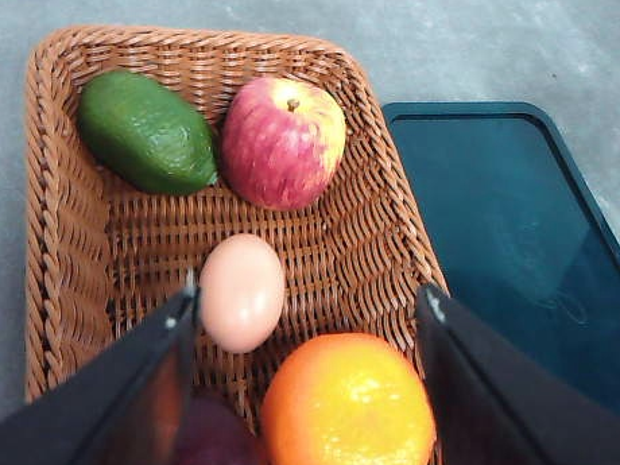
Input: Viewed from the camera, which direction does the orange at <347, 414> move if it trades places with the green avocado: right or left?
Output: left
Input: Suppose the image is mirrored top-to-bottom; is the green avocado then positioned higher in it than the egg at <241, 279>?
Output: no
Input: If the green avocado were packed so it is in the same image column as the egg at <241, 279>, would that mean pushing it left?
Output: no
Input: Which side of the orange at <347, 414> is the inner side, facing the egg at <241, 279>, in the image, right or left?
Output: left
